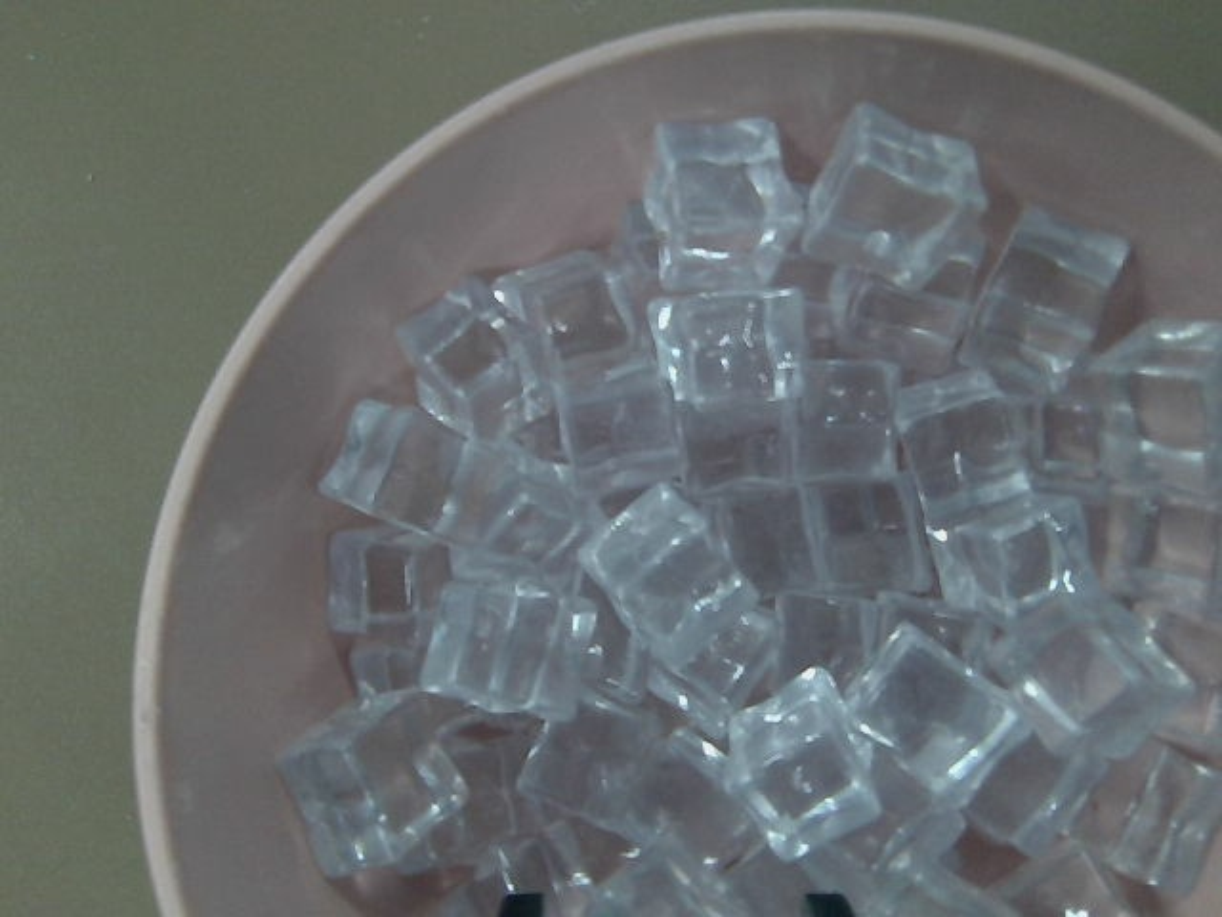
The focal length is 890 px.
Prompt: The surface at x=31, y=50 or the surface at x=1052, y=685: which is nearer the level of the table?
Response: The surface at x=31, y=50.

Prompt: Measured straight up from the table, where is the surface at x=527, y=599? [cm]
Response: 6.2 cm.

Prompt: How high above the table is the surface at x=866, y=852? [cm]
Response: 5.6 cm.

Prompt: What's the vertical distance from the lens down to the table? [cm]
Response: 22.5 cm.

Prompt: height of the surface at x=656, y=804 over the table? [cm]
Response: 5.4 cm.

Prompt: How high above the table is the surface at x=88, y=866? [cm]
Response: 0.0 cm.

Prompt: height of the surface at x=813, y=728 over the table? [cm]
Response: 5.7 cm.

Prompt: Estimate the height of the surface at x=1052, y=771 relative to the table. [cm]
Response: 5.9 cm.

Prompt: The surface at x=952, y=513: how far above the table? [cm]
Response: 5.4 cm.

